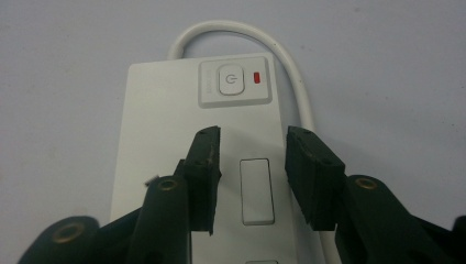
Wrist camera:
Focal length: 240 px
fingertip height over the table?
3.1 cm

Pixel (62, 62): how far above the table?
0.0 cm

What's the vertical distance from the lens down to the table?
14.0 cm

